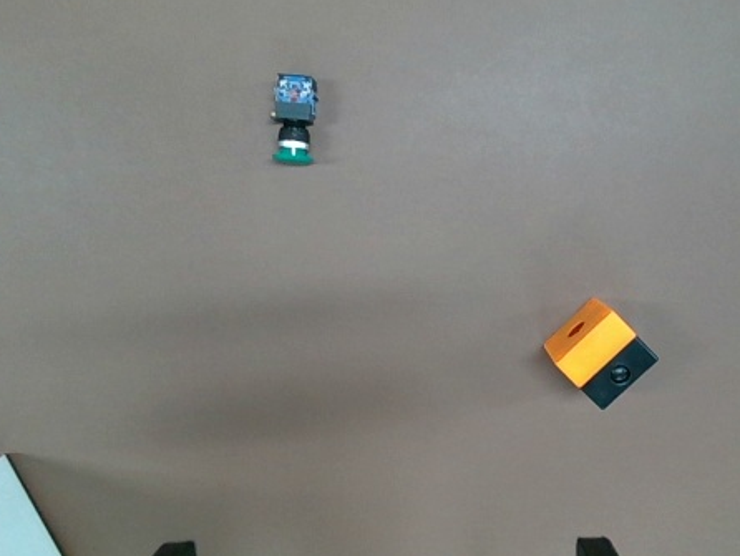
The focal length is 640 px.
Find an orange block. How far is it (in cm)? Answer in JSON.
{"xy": [594, 334], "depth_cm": 58.7}
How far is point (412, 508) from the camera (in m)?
0.701
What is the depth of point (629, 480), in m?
0.692
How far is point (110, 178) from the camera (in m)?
0.631
